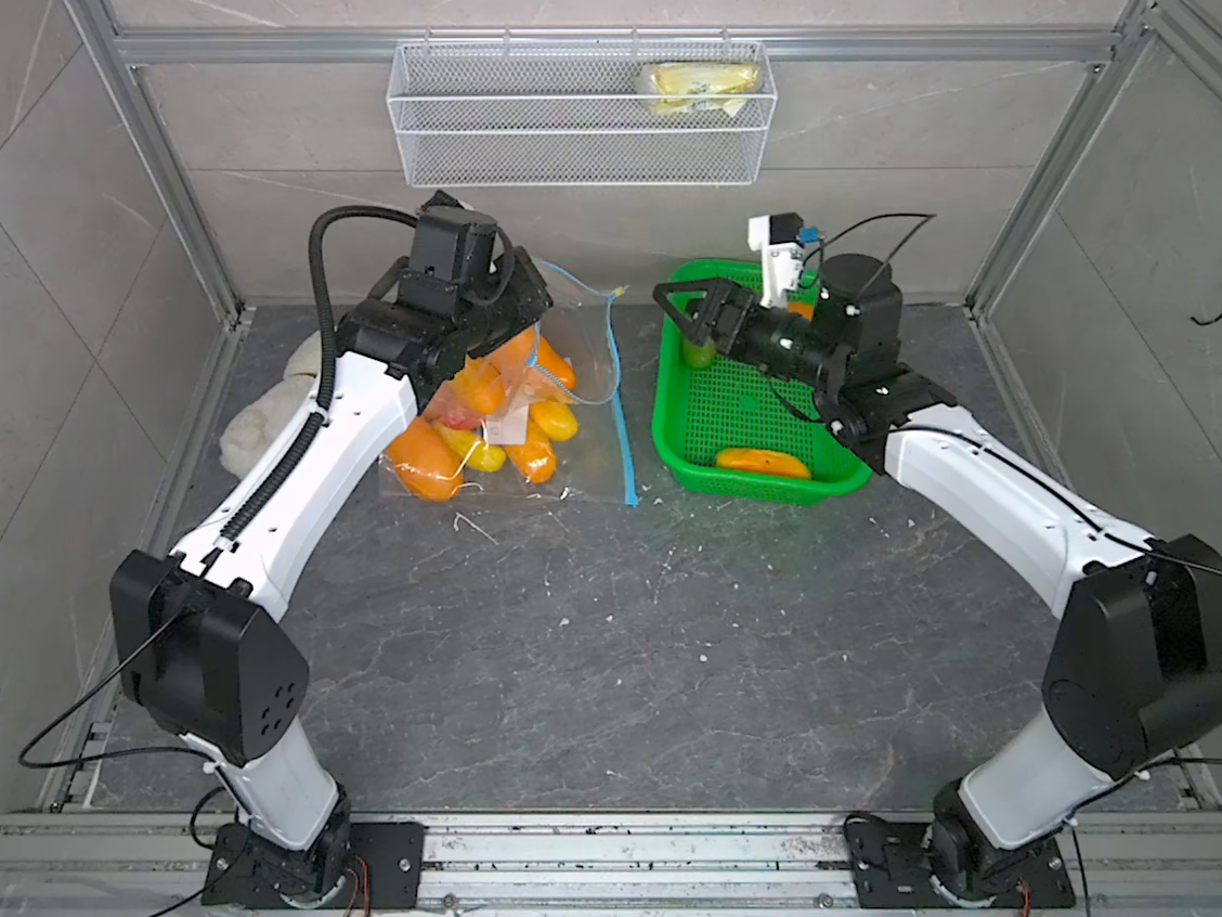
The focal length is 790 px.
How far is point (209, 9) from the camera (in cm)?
91.8
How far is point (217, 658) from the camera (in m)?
0.43
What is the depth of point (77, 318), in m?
0.88
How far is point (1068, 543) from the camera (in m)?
0.49
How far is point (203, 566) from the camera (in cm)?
45.4
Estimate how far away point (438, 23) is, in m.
0.93
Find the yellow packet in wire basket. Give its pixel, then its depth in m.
(665, 77), 0.871 m
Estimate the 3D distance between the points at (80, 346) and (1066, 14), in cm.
120.9
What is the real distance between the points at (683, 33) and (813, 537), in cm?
63.0
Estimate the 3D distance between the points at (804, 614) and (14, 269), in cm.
92.6
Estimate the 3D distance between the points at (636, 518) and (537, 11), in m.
0.62
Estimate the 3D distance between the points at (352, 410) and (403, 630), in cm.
46.7
